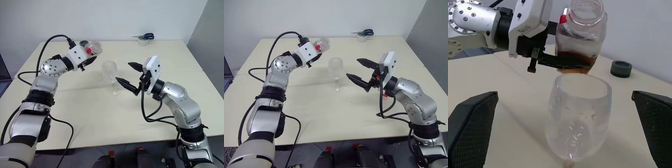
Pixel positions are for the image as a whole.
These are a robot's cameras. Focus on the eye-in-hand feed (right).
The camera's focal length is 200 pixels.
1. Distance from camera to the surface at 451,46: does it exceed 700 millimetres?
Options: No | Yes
No
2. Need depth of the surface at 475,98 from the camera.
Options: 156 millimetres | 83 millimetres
83 millimetres
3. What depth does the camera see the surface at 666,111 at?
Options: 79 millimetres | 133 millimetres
79 millimetres
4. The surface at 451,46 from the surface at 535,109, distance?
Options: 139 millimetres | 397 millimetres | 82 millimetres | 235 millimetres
235 millimetres
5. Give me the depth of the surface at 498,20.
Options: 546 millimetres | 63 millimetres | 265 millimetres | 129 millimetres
265 millimetres
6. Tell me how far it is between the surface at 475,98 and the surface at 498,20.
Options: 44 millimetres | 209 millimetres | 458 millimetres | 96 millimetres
209 millimetres
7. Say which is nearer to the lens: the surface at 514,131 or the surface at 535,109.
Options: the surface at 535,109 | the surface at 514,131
the surface at 514,131
